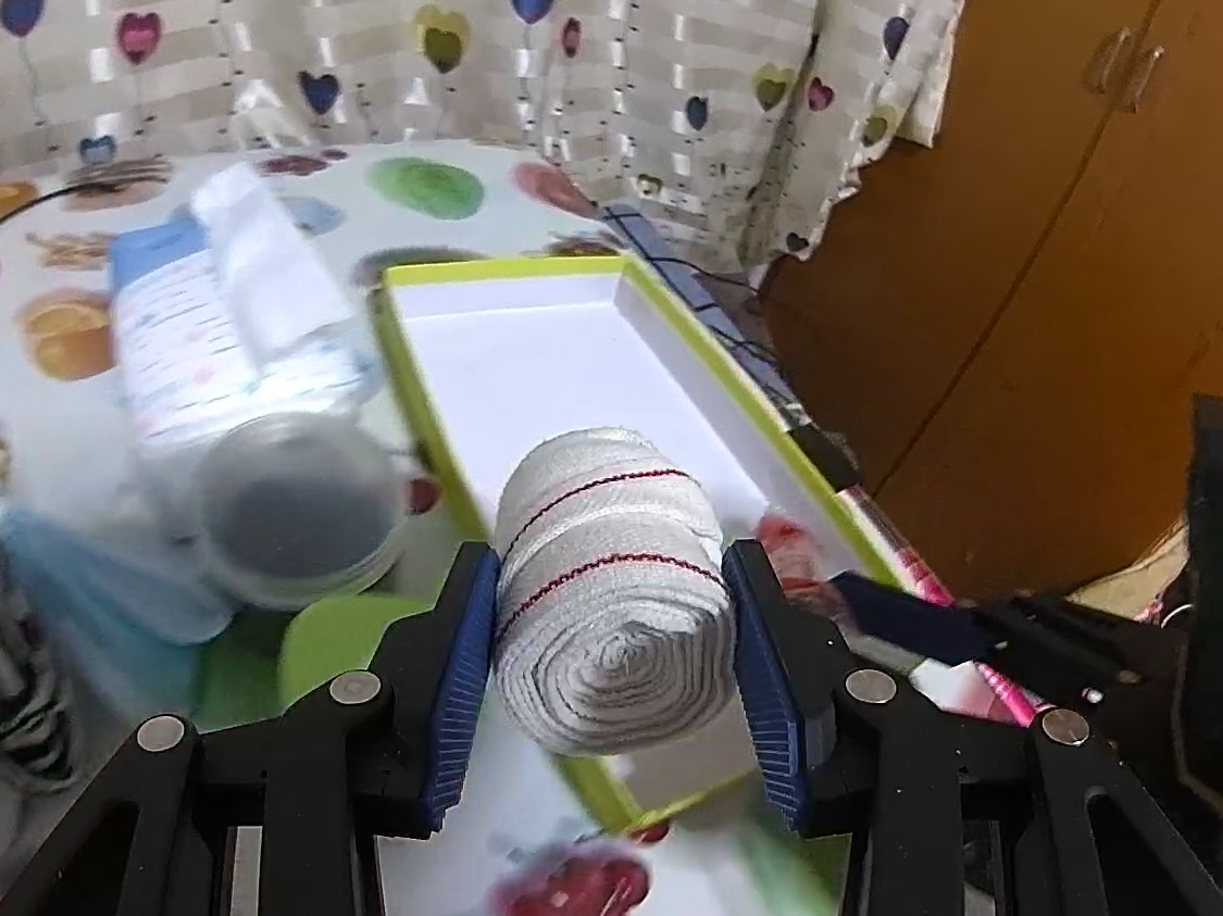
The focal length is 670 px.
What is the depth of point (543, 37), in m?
0.626
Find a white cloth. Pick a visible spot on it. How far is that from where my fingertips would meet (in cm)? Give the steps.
Where the fingertips would meet: pixel (605, 560), depth ≈ 13.1 cm
White cloth: pixel (616, 615), depth ≈ 10.2 cm
Forward = object depth - fingertip depth = 10.2 - 13.1 = -2.9 cm
Right of the fingertips ≈ 0.2 cm
Down from the fingertips ≈ 0.2 cm
Total distance = sqrt(forward^2 + right^2 + down^2) = sqrt((-2.9)^2 + 0.2^2 + 0.2^2) = 2.9 cm
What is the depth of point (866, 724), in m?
0.070
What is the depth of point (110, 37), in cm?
40.4
